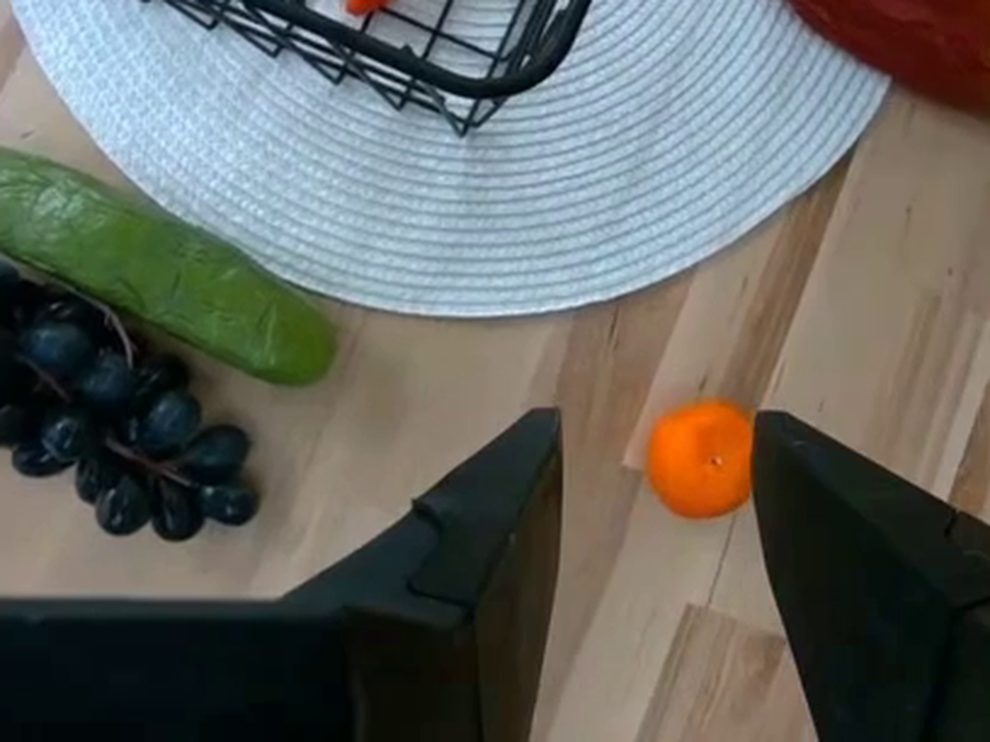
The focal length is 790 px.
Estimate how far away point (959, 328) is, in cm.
32.0
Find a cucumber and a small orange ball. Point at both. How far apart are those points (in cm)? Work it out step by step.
Cucumber: pixel (95, 255), depth ≈ 25.3 cm
Small orange ball: pixel (702, 459), depth ≈ 27.6 cm
Difference across the image ≈ 21.2 cm
Depth difference = 27.6 - 25.3 = 2.3 cm
Distance = sqrt(difference across the image^2 + depth difference^2) = sqrt(21.2^2 + 2.3^2) = 21.3 cm
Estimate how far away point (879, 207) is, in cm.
32.0
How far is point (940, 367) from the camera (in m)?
0.319
